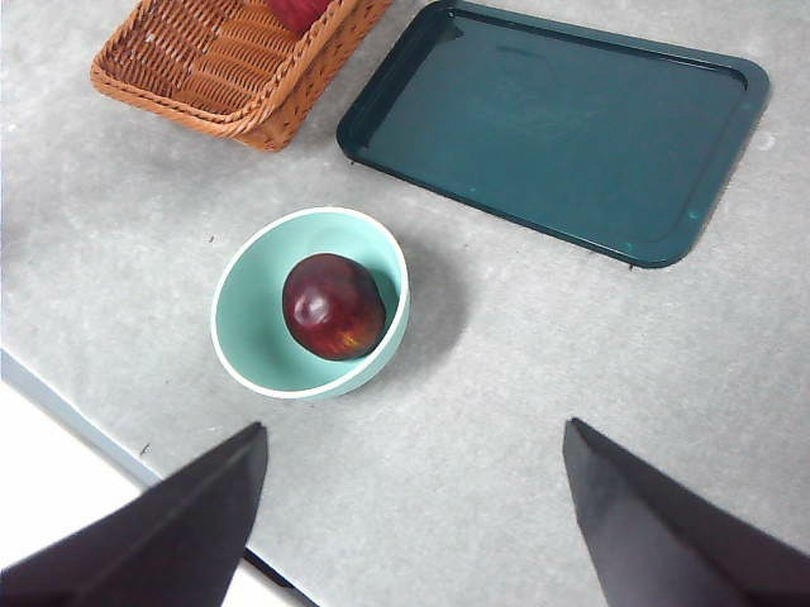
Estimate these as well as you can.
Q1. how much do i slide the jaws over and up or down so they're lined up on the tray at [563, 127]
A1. 10.2 centimetres right, then 4.2 centimetres up.

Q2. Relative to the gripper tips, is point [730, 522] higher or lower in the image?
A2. Lower.

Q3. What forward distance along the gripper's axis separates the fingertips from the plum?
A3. 19.3 centimetres.

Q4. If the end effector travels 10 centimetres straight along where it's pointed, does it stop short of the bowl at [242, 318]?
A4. Yep.

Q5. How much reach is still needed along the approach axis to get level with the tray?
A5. 30.6 centimetres.

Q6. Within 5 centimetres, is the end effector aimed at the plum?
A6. Nope.

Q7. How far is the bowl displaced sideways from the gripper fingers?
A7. 10.7 centimetres left.

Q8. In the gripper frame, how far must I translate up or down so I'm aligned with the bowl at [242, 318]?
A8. 6.4 centimetres down.

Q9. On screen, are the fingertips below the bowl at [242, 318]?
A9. Yep.

